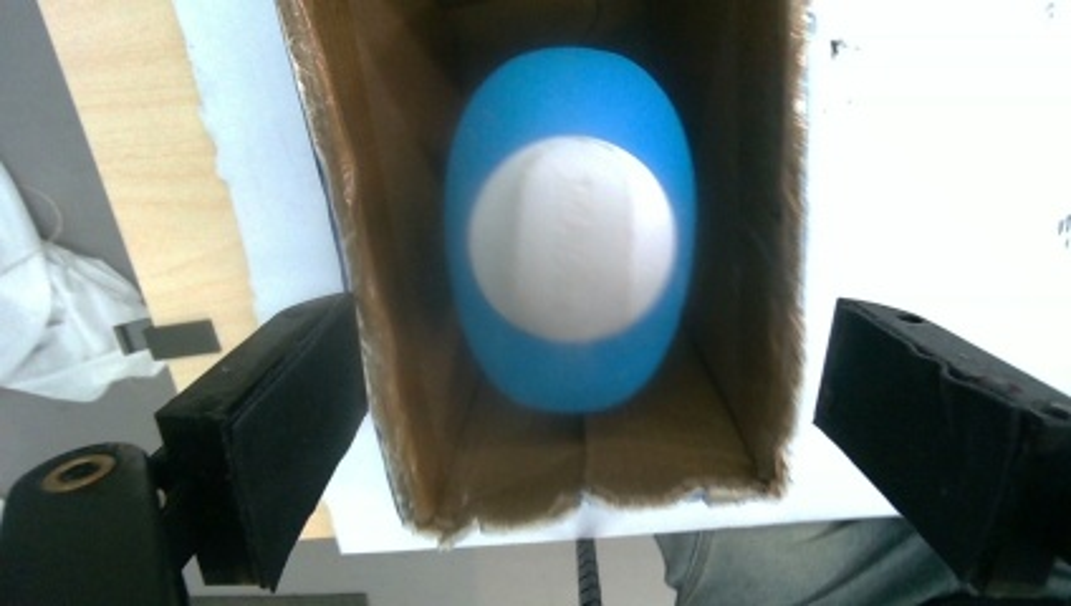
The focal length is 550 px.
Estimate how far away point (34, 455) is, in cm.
116.5
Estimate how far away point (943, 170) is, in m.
0.261
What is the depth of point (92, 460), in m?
0.063
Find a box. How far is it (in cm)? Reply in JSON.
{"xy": [496, 463], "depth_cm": 15.8}
